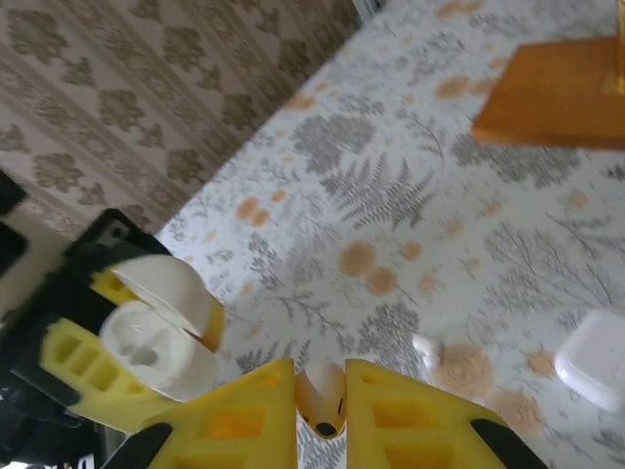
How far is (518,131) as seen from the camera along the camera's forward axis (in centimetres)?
34.4

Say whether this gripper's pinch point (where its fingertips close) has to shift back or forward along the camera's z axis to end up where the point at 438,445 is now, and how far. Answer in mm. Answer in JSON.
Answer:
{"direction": "back", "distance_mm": 35}

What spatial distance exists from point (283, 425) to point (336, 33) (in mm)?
782

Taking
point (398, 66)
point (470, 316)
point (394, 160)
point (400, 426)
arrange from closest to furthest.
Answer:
point (400, 426) → point (470, 316) → point (394, 160) → point (398, 66)

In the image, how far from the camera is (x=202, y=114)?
67.4 centimetres

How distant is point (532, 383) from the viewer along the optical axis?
248mm

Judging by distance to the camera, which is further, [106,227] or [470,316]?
[470,316]

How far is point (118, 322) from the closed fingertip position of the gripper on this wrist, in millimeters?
92

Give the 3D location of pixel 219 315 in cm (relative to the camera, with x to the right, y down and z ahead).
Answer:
(-4.3, 3.6, 16.9)

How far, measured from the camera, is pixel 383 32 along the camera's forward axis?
610 millimetres

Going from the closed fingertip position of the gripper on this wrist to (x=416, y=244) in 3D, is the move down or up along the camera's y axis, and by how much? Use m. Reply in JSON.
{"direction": "up", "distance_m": 0.026}

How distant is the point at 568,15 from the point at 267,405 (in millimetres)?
521

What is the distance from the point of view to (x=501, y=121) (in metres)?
0.359

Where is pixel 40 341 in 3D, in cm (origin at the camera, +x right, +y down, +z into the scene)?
(-11.4, 4.5, 15.7)

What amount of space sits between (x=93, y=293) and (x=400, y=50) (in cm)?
52.8

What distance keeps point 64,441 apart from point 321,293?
33.7 cm

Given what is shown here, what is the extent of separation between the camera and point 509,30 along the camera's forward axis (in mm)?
450

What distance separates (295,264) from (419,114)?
0.757 feet

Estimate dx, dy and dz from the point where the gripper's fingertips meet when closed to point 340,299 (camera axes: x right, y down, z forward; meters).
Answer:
(0.023, 0.027, 0.275)

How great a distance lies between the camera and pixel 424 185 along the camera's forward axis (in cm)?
39.1

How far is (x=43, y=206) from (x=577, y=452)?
736 millimetres

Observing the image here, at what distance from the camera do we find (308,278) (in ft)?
1.330

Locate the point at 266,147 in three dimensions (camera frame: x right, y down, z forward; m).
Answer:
(-0.079, -0.139, 0.609)

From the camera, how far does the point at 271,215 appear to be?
50.0cm

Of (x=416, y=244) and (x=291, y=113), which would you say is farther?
(x=291, y=113)

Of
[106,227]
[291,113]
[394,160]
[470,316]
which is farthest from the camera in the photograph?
[291,113]
